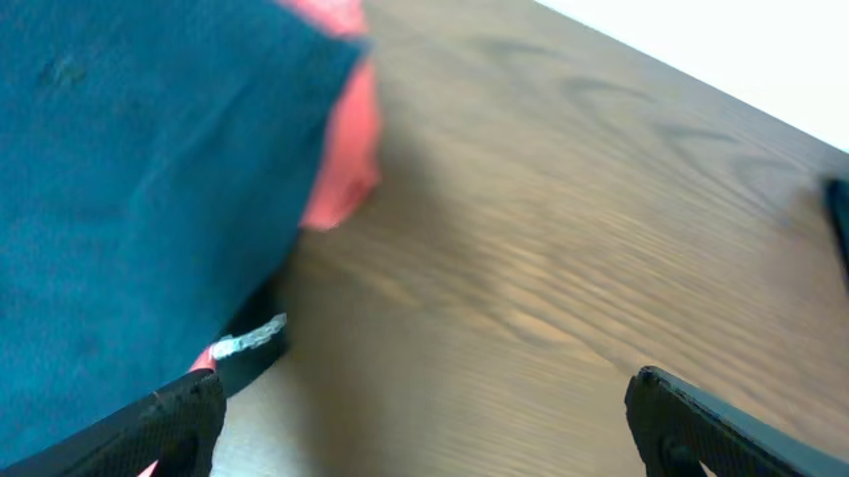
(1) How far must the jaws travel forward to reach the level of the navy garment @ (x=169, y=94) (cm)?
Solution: Close to 18 centimetres.
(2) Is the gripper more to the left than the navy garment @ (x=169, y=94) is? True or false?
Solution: False
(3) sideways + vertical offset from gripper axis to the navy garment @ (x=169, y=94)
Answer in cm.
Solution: Shift 15 centimetres to the left and 4 centimetres up.
